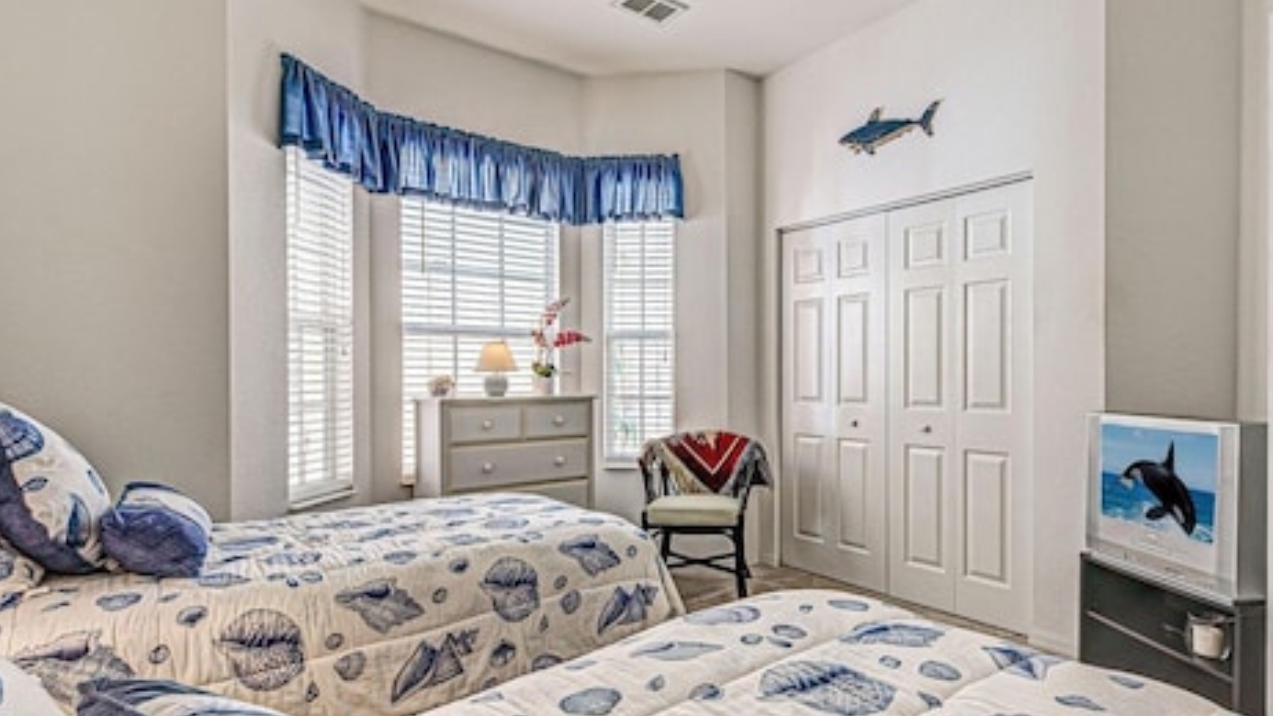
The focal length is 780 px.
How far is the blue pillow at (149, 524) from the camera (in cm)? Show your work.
Edges: (99, 531), (212, 531)
Real size ≈ 27.4 cm
Apparent size = 212 − 99 = 113 px
Distance = focal length × real size / apparent size = 780 × 27.4 / 113 = 189.1 cm
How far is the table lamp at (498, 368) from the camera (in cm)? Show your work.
Edges: (495, 339), (495, 396)
Real size ≈ 30.1 cm
Apparent size = 396 − 339 = 57 px
Distance = focal length × real size / apparent size = 780 × 30.1 / 57 = 411.9 cm
